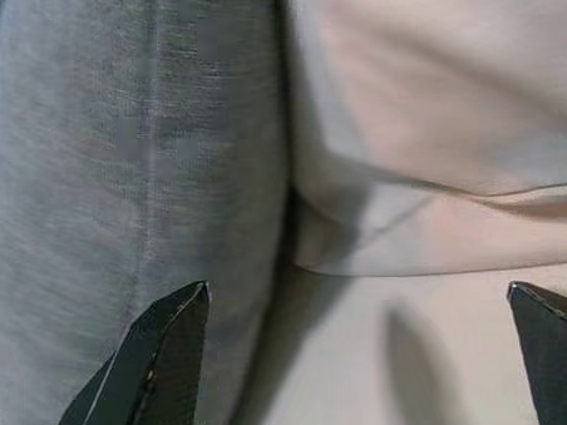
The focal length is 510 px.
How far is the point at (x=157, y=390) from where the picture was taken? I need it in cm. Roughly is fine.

I'd say 8 centimetres.

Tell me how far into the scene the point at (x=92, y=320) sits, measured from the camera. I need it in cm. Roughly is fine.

It's 16 centimetres away.

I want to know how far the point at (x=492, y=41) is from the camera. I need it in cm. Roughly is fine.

Depth: 10 centimetres.

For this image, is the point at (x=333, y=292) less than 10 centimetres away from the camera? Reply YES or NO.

NO

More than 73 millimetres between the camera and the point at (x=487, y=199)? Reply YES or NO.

YES

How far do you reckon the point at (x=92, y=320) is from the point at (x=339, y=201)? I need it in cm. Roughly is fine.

Straight line: 10 centimetres.

